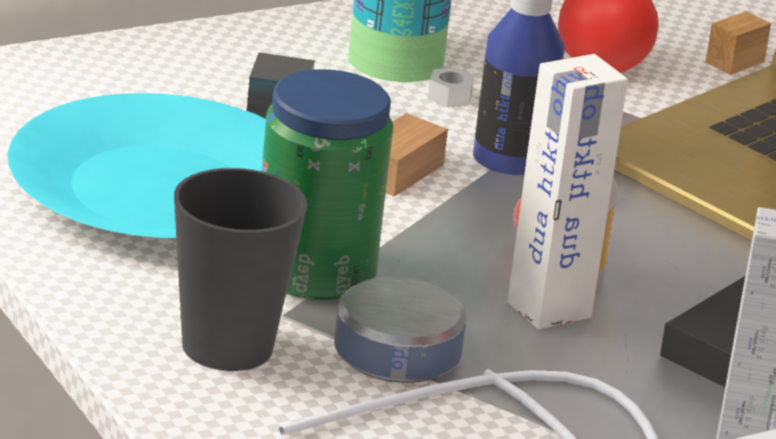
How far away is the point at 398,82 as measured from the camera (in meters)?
2.39

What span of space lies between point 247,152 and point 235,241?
1.026ft

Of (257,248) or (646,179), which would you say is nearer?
(257,248)

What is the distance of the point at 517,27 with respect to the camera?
7.304 ft

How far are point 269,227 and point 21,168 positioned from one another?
24.0 centimetres

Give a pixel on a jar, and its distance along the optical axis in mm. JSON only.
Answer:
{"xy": [332, 173], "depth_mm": 2029}

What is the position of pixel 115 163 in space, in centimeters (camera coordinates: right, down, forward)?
(-19.7, -4.1, 222.0)

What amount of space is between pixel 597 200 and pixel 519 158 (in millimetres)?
223

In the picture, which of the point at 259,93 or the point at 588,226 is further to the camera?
the point at 259,93

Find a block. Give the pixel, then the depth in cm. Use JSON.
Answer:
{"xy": [738, 42], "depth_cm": 245.1}

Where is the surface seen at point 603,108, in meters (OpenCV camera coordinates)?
(0.141, -0.073, 2.010)

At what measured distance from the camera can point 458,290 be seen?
6.932ft

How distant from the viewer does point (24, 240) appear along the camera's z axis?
2.12 metres

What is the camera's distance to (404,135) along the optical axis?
224.6cm

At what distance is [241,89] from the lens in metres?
2.35

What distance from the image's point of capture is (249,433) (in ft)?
6.34

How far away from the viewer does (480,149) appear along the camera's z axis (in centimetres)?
227.5

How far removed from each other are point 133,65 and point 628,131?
384mm

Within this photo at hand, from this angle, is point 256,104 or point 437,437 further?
point 256,104
